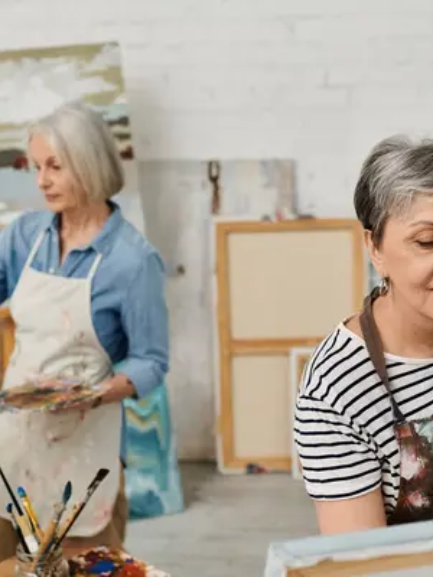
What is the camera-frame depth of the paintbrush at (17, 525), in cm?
181.6
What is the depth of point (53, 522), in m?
1.763
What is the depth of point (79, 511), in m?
1.839
